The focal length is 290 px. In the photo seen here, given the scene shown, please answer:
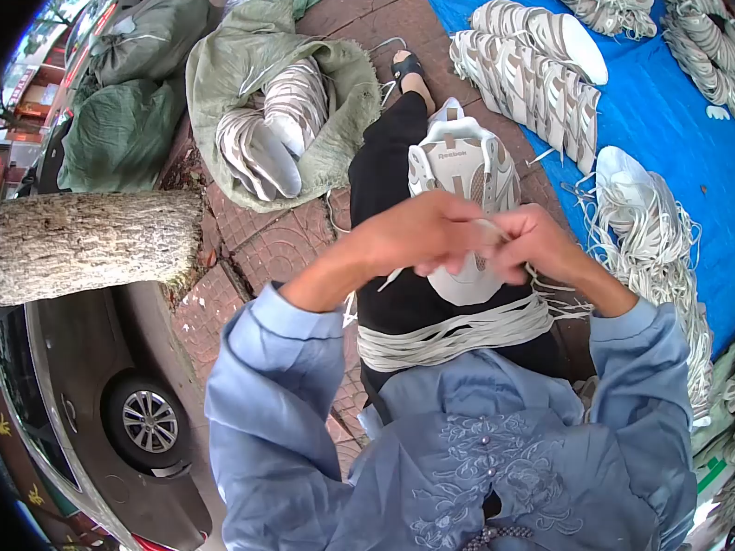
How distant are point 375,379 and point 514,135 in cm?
67.1

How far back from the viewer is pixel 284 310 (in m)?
0.216

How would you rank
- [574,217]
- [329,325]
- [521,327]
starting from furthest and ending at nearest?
[574,217]
[521,327]
[329,325]

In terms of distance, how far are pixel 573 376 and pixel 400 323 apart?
631 mm

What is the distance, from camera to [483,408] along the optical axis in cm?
30.6

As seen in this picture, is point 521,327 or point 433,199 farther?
point 521,327

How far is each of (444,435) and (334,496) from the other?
13.2 cm

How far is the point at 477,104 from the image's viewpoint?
61.6 centimetres

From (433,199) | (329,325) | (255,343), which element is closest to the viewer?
(433,199)

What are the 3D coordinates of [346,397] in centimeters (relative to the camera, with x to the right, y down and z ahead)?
(-7.2, 39.5, 86.8)

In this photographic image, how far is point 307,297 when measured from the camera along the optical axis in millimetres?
214

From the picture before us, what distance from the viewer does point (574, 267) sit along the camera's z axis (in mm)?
202

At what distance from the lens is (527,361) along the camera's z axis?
2.198ft

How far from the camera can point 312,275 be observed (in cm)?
20.8

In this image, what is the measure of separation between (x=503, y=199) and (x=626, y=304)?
0.200 metres

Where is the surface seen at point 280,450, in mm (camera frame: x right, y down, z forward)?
(-83, 158, 216)

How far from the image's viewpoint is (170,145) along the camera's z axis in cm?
97.6

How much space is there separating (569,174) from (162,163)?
5.086 feet

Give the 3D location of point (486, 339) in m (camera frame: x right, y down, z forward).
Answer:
(0.152, 0.083, 0.339)

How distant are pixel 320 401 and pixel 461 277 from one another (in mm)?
213

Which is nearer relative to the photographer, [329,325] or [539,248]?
[539,248]

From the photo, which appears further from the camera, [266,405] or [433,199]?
[266,405]

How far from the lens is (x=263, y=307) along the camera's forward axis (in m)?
0.221
